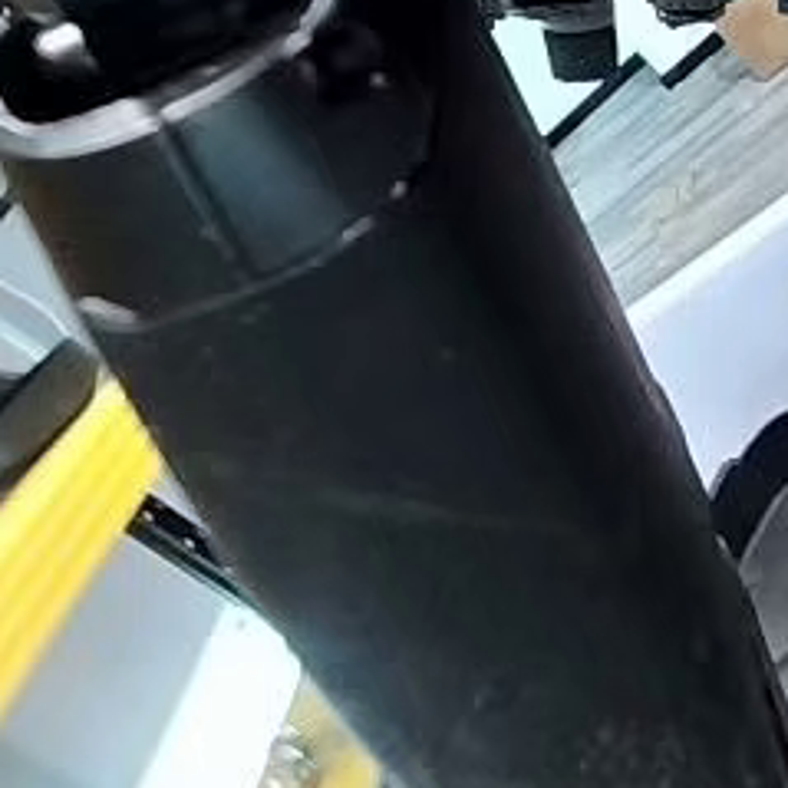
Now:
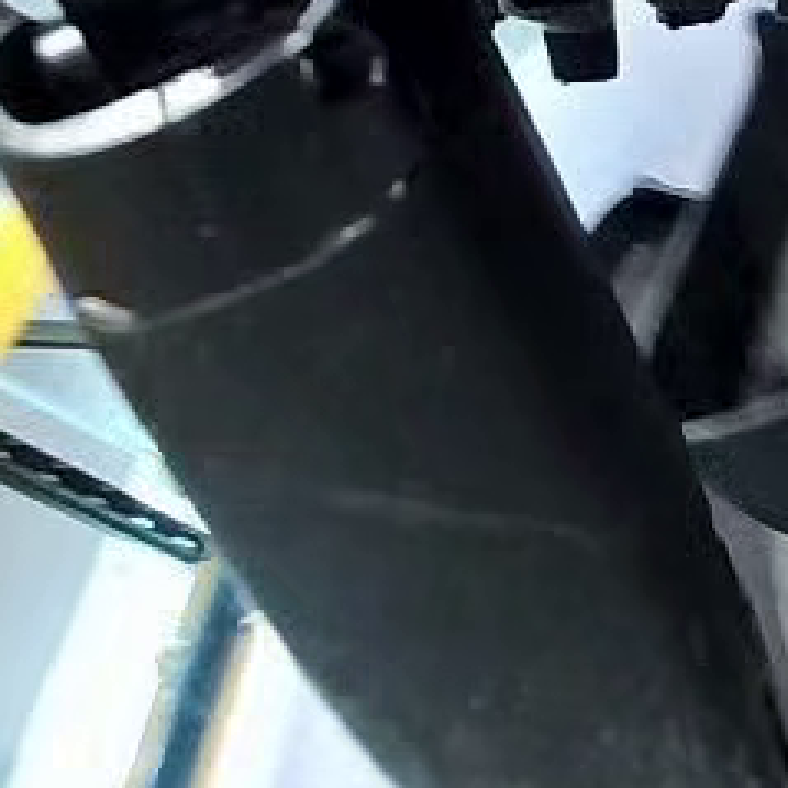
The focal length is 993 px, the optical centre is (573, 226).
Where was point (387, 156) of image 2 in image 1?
on the gripper
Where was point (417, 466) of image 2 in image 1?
on the gripper
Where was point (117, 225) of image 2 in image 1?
on the gripper
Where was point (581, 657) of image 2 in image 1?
on the gripper
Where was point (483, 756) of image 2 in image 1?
on the gripper
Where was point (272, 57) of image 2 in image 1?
on the gripper
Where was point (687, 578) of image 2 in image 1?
on the gripper
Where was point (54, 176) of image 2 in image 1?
on the gripper
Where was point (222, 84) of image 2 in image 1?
on the gripper
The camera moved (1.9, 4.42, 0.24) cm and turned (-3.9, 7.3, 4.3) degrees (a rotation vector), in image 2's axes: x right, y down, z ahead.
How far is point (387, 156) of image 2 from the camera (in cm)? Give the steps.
In image 1: it moves with the camera, so can't triangulate
Depth ≈ 6.4 cm
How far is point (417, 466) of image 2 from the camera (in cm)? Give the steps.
In image 1: it moves with the camera, so can't triangulate
Depth ≈ 7.2 cm
